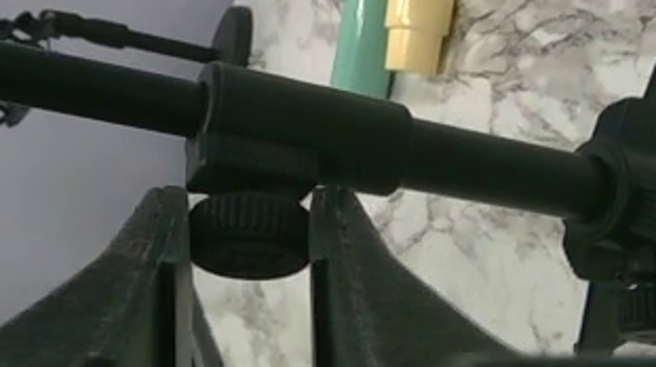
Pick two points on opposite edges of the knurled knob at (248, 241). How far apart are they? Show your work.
True span ≈ 1.5 cm
Opposite edges: (248, 192), (248, 279)
Span in pixels = 279 − 192 = 87 px
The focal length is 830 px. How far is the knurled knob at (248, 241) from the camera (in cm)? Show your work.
Distance = focal length × true span / span in pixels = 830 × 1.5 / 87 = 14.3 cm
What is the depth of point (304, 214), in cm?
14.0
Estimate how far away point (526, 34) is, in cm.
34.1
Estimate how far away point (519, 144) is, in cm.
16.8
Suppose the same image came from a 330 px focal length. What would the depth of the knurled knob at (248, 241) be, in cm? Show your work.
Distance = focal length × true span / span in pixels = 330 × 1.5 / 87 = 5.7 cm
